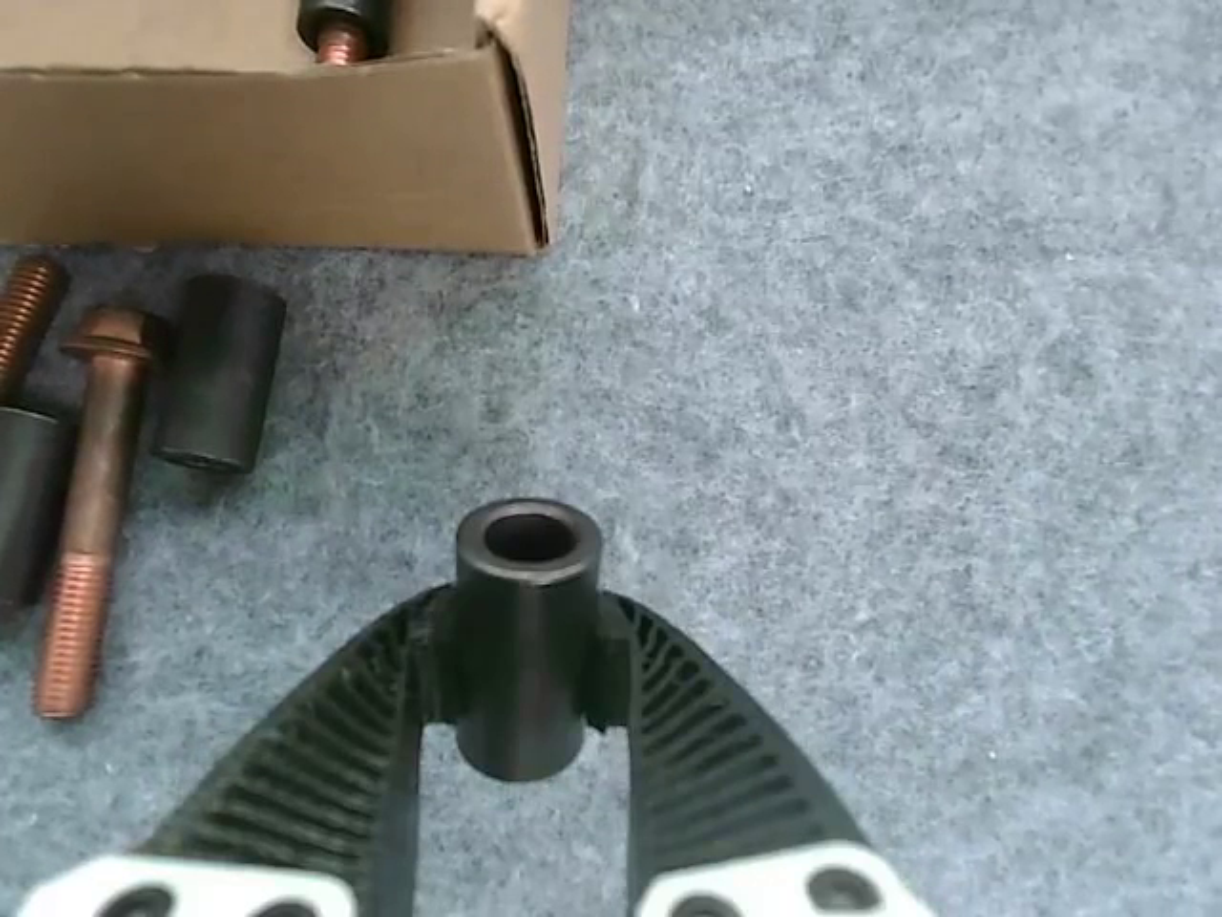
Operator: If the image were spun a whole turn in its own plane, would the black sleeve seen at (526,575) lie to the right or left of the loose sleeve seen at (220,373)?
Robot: right
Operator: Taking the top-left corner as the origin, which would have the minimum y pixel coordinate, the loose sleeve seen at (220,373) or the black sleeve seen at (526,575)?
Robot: the loose sleeve
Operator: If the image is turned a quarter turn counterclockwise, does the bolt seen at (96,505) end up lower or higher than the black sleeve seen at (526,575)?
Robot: lower
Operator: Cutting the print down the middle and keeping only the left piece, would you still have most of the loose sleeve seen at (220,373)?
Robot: yes
